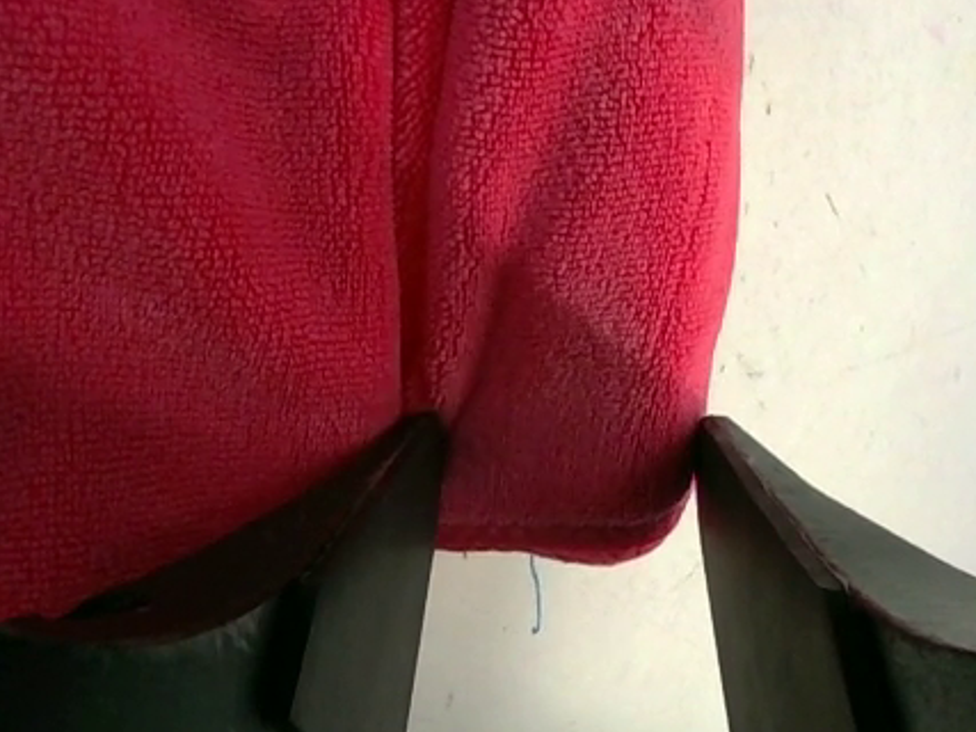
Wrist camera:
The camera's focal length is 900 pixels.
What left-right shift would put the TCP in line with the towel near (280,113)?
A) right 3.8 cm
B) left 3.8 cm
B
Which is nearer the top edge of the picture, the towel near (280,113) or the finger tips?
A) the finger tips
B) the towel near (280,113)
B
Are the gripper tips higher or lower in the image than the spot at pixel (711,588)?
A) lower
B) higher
B
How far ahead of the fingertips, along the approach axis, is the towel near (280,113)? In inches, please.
0.6 in
